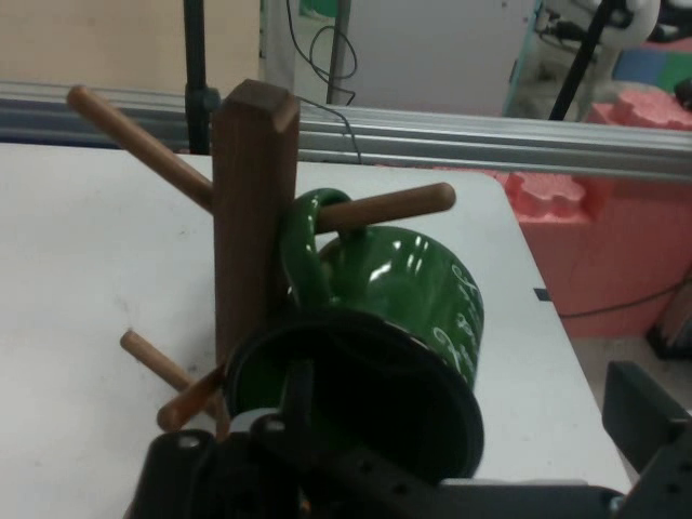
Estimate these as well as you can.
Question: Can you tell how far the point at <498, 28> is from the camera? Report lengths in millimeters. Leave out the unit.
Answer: 1113

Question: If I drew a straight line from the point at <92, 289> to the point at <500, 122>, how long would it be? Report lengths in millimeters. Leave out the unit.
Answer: 677

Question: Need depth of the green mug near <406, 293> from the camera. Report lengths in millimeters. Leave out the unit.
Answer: 224

